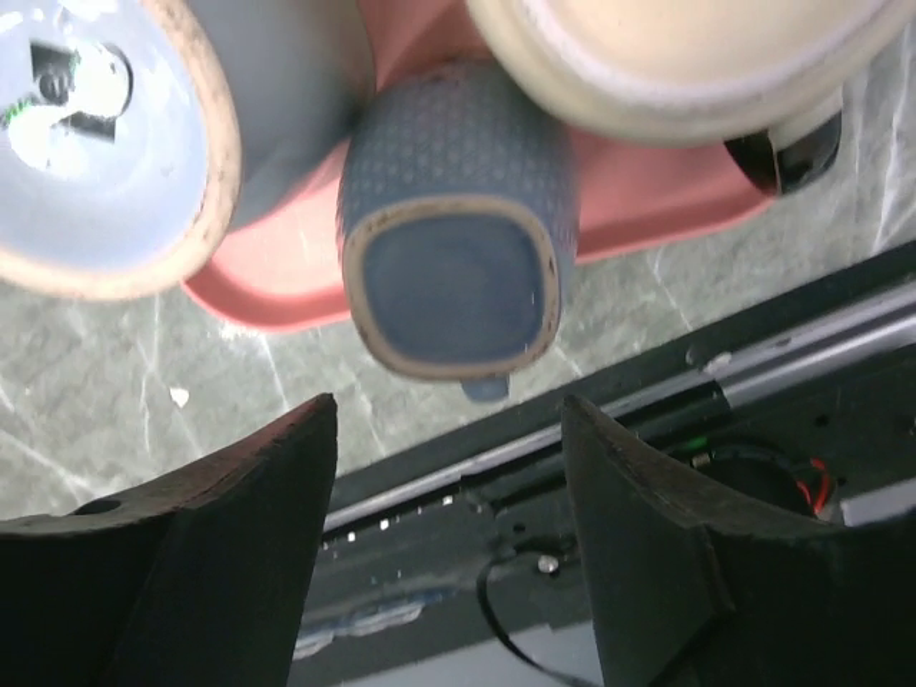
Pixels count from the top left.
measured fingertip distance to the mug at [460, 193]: 6 cm
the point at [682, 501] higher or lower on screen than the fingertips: lower
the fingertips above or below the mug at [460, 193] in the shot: below
